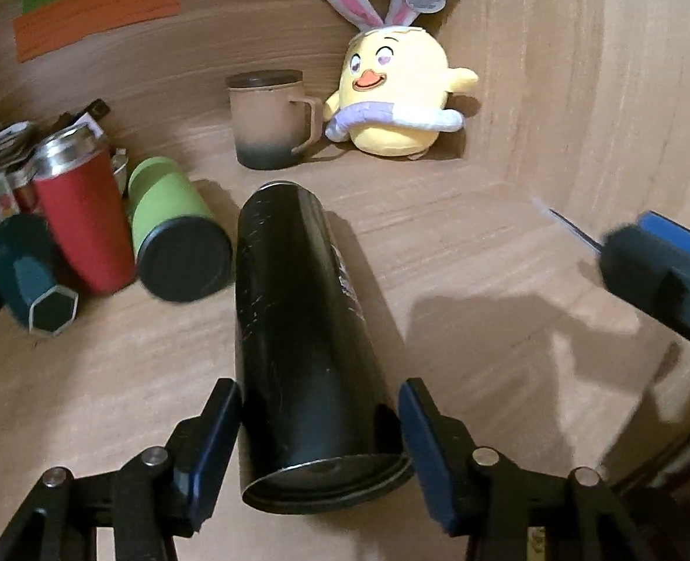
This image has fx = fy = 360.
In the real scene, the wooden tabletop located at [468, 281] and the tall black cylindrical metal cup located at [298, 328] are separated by 16.7 cm, point to point.
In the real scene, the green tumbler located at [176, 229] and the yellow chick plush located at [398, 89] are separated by 29.9 cm, point to point.
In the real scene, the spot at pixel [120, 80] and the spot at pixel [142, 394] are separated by 37.1 cm, point to point.
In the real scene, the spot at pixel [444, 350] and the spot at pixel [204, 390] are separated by 14.1 cm, point to point.
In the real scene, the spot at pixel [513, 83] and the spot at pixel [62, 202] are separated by 45.6 cm, point to point.
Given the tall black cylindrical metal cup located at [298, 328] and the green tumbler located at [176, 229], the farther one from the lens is the green tumbler.
